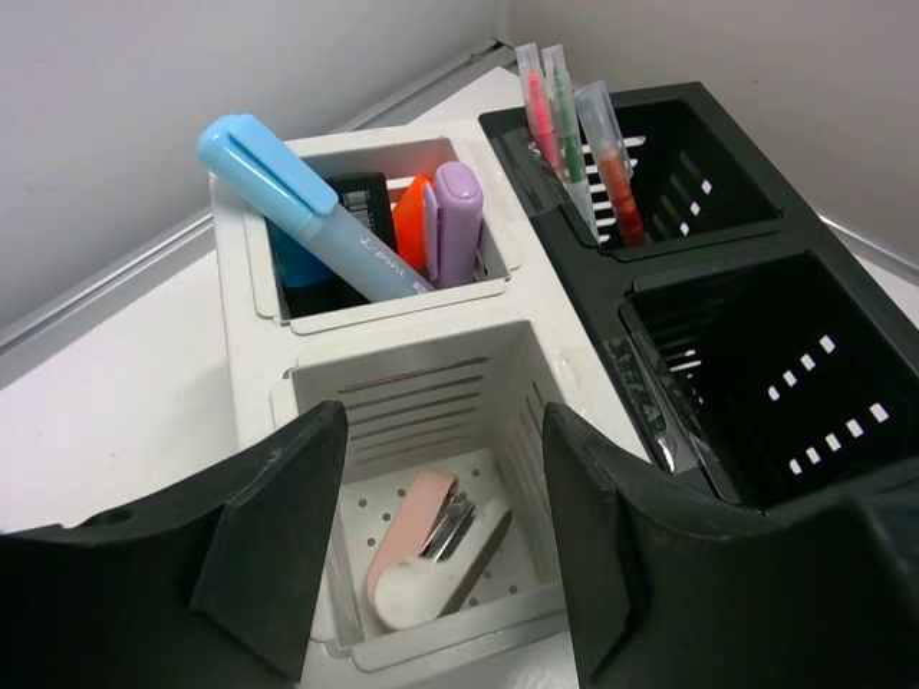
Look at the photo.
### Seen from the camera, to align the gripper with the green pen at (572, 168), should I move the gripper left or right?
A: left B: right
B

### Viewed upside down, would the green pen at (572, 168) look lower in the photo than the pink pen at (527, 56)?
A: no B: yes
A

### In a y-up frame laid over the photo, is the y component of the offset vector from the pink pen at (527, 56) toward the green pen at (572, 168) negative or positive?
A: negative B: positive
A

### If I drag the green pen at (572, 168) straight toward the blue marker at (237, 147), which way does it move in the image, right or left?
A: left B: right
A

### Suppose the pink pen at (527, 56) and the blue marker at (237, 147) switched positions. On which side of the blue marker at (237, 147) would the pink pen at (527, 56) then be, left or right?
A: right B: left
B

